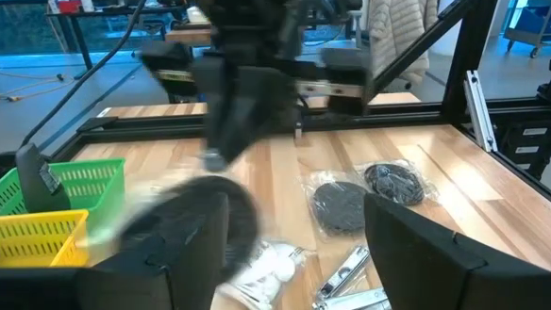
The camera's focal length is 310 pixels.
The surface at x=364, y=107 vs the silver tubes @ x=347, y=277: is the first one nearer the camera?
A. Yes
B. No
A.
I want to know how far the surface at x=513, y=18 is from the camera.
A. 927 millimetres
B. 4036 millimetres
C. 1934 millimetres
B.
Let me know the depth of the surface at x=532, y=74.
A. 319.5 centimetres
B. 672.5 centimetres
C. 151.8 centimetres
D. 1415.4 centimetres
A.
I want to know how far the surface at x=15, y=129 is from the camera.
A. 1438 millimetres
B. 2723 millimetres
B.
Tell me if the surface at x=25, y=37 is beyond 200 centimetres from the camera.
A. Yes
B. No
A.
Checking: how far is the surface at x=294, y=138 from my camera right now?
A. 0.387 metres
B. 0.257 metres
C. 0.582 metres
C.
